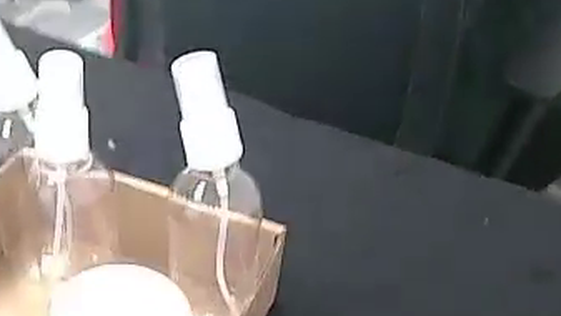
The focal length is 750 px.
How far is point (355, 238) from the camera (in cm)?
40.4
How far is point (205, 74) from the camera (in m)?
0.287
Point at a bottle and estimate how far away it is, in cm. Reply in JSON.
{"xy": [215, 223], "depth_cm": 31.2}
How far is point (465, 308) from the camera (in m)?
0.371
